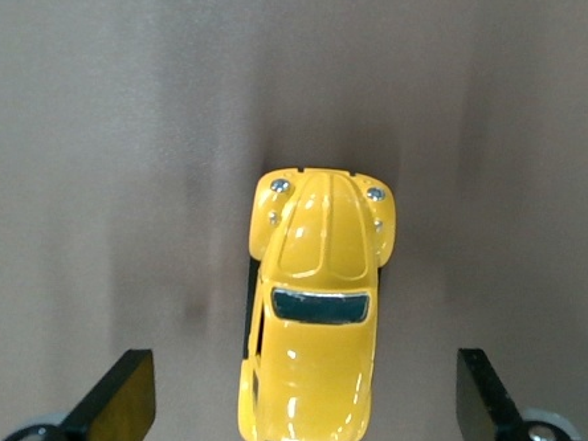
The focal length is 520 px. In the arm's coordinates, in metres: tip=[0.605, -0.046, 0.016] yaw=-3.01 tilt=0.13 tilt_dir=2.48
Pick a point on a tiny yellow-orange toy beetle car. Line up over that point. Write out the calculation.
Tiny yellow-orange toy beetle car: at (314, 323)
Going straight down, the gripper lands at: (306, 358)
Offset right in the picture ~ 0.002 m
Offset up in the picture ~ 0.018 m
Picture right, in the arm's axes = (cos(yaw), sin(yaw)) = (cos(-3.01), sin(-3.01)) = (-0.991, -0.131)
Picture up, in the arm's axes = (-sin(yaw), cos(yaw)) = (0.131, -0.991)
Move = offset right * picture right + offset up * picture up = 0.002 * (-0.991, -0.131) + 0.018 * (0.131, -0.991) = (0.000, -0.018) m
Target = tip + move = (0.605, -0.046) + (0.000, -0.018) = (0.605, -0.064) m
Length of the move = sqrt(0.000**2 + (-0.018)**2) = 0.018 m
Lined up before the move (within 0.02 m)? 0.018 < 0.02, so yes
